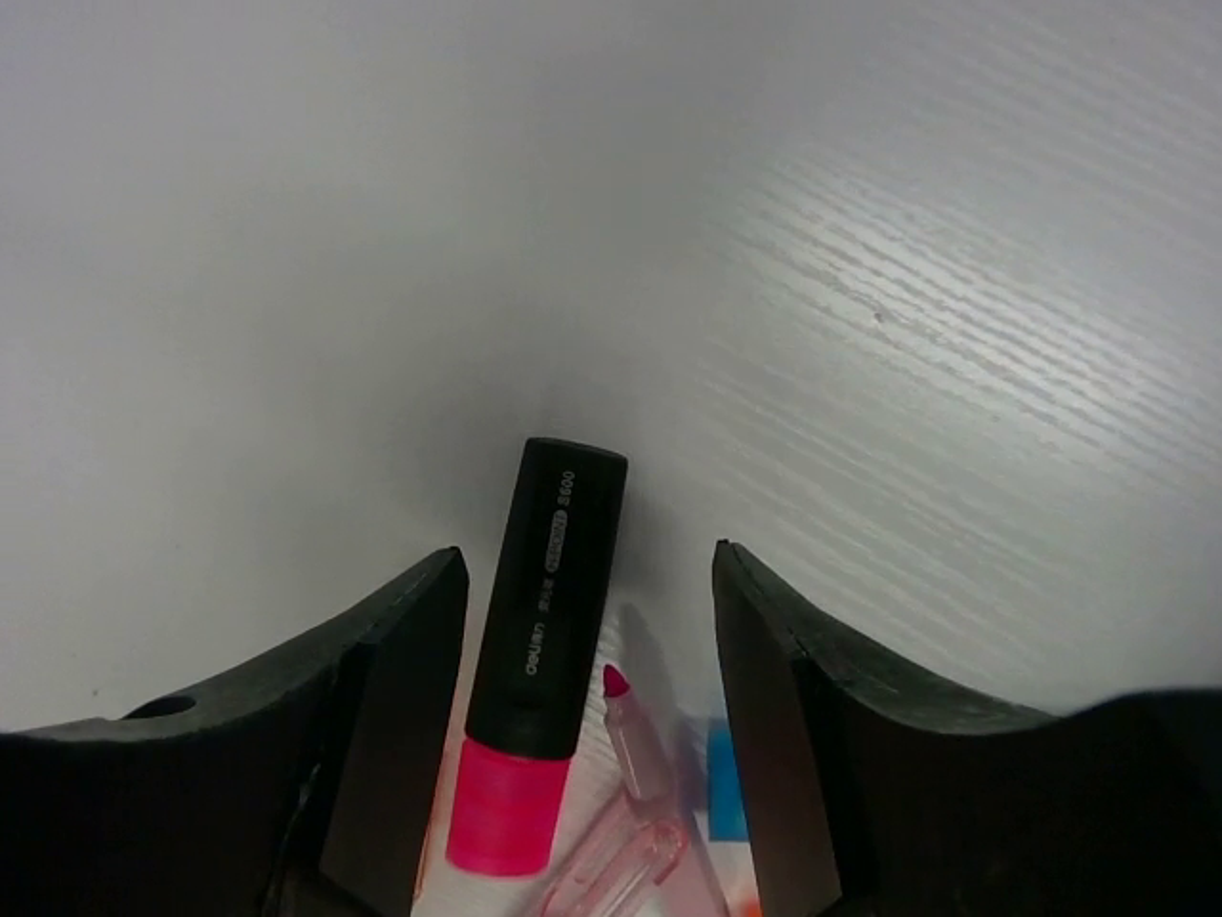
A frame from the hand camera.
Prompt: What's the overall length of the pink highlighter seen at <554, 568>? Answer in a sentence.
Response: A ruler laid along the pink highlighter seen at <554, 568> would read about 10.6 centimetres.

Prompt: Need depth of the pink highlighter seen at <554, 568> from the camera. Answer in a sentence.
Response: The pink highlighter seen at <554, 568> has a depth from the camera of 17.2 centimetres.

Prompt: How wide does the pink highlighter seen at <554, 568> measure? Answer in a sentence.
Response: The true width of the pink highlighter seen at <554, 568> is 2.6 centimetres.

